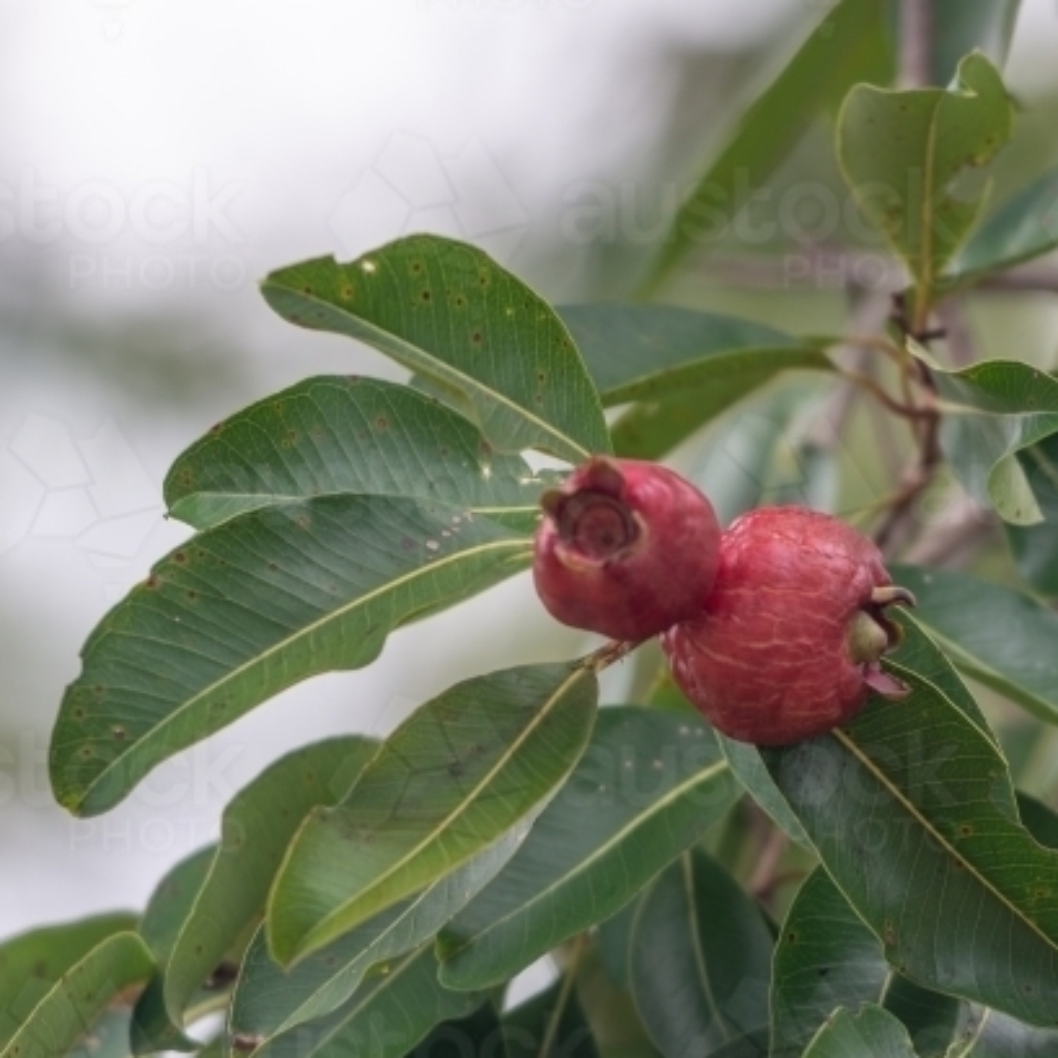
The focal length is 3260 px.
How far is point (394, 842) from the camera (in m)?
0.460
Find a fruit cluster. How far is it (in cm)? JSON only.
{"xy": [723, 596], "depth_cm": 45.7}
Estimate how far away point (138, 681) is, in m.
0.466
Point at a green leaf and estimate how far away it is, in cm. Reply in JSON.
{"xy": [259, 624], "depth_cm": 46.7}
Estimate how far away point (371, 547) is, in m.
0.470
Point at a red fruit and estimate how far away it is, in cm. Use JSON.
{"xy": [787, 629], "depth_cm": 45.5}
